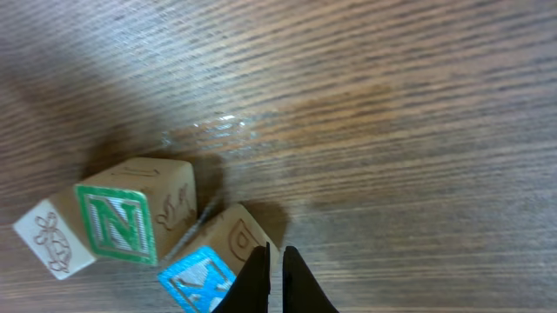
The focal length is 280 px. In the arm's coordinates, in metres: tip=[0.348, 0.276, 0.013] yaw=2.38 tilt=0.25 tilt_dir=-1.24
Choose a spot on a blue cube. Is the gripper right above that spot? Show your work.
Blue cube: pixel (199, 280)
Spot straight below the gripper: (288, 222)
Offset right in the image ≈ -0.026 m
Offset up in the image ≈ -0.009 m
Image right, in the arm's axes = (cos(yaw), sin(yaw)) = (cos(2.38), sin(2.38)) = (-0.724, 0.690)
Image up, in the arm's axes = (-sin(yaw), cos(yaw)) = (-0.690, -0.724)
Move = offset right × image right + offset up × image up = -0.026 × (-0.724, 0.690) + (-0.009) × (-0.690, -0.724) = (0.025, -0.011) m
Target = tip + move = (0.348, 0.276) + (0.025, -0.011) = (0.373, 0.265) m
Length of the move = √(0.025² + (-0.011)²) = 0.027 m
Lined up (within 0.02 m)? 0.027 ≥ 0.02, so no
